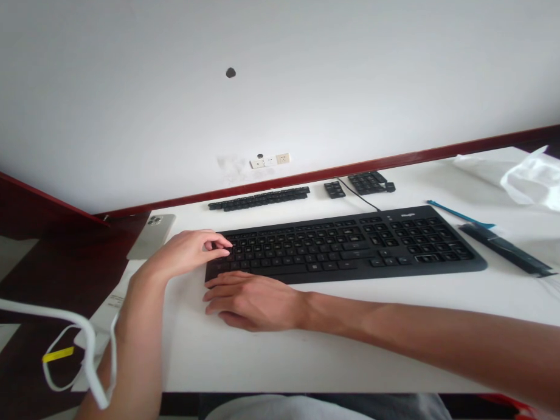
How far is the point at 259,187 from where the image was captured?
1354 mm

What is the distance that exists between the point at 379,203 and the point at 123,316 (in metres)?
0.49

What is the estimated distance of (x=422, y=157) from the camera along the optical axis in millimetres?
1335

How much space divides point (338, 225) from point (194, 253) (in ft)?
0.87

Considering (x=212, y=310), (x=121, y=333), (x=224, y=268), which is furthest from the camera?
(x=224, y=268)

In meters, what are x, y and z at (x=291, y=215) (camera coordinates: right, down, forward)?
(0.023, 0.015, 0.410)

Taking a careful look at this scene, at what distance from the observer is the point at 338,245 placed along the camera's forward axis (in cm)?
34.2

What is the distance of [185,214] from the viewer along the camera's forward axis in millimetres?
470

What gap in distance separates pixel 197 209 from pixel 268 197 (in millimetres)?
194

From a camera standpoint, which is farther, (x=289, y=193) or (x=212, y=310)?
(x=289, y=193)

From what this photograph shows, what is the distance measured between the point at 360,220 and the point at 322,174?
1063 millimetres

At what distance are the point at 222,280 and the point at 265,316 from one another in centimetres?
9.4

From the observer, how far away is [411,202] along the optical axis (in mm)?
409

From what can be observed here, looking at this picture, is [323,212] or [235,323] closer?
[235,323]

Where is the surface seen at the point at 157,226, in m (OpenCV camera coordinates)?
(-0.321, 0.058, 0.450)

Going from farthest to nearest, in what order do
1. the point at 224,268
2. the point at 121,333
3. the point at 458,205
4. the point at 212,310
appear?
the point at 458,205, the point at 224,268, the point at 212,310, the point at 121,333

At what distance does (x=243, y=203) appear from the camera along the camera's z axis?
464 millimetres

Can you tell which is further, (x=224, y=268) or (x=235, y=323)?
(x=224, y=268)

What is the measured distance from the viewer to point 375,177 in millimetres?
469

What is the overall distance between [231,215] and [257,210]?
63mm

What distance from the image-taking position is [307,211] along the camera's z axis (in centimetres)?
41.4

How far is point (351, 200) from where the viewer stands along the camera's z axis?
1.410 feet

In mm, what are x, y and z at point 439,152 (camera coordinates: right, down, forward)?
(950, -463, 1311)
